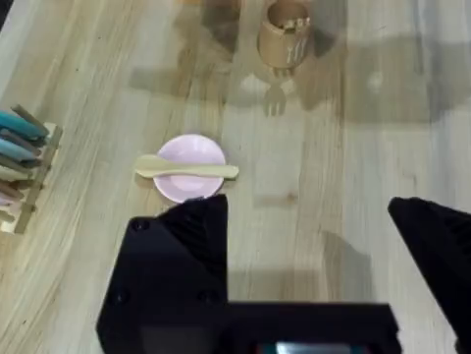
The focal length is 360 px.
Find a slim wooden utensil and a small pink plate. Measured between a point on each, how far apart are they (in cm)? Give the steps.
Slim wooden utensil: at (154, 166), depth ~ 37.8 cm
Small pink plate: at (193, 148), depth ~ 39.4 cm
Gap in the image plane ~ 4.5 cm
Depth gap = 39.4 - 37.8 = 1.6 cm
Distance = sqrt(gap in the image plane**2 + depth gap**2) = sqrt(4.5**2 + 1.6**2) = 4.8 cm
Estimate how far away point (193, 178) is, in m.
0.383
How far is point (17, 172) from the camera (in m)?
0.335
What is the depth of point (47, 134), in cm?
39.8
